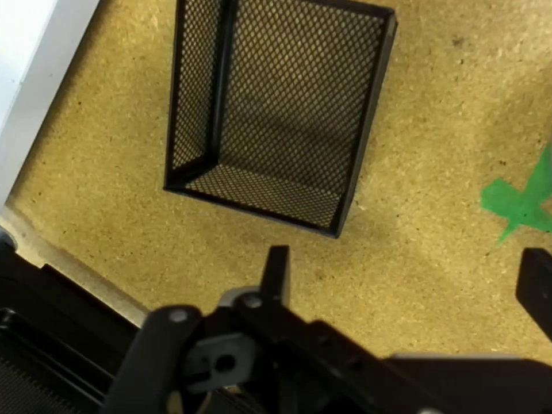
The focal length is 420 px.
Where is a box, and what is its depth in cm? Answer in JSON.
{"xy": [292, 92], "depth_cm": 25.4}
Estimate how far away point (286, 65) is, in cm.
24.9
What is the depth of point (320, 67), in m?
0.247
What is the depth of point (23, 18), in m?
0.213
